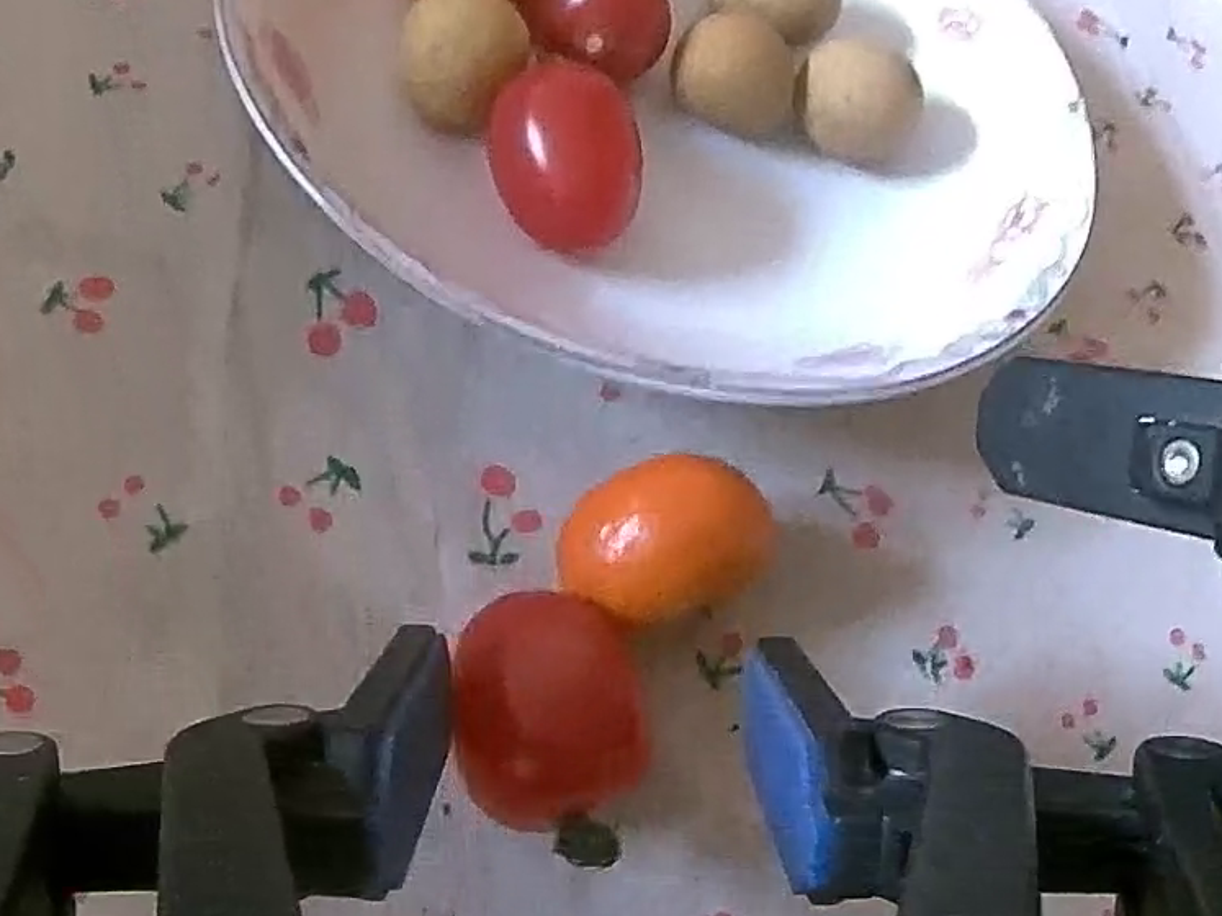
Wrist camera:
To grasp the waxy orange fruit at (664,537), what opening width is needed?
roughly 24mm
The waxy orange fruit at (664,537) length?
roughly 35mm
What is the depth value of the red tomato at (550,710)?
roughly 161mm
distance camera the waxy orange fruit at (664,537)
roughly 182mm
